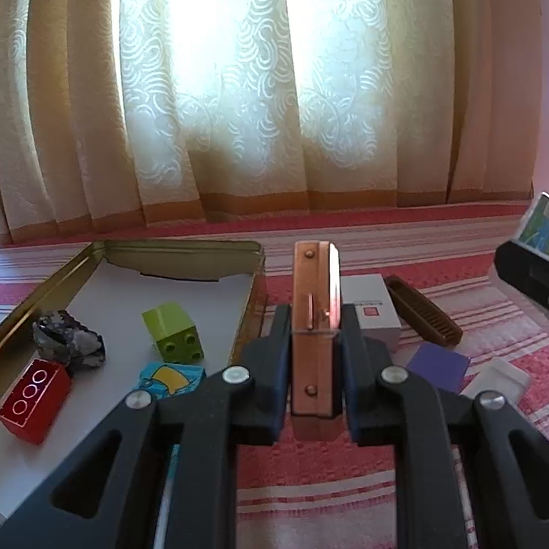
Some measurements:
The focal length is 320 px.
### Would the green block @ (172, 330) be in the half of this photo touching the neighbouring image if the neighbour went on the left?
yes

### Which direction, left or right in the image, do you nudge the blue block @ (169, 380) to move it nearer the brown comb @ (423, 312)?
right

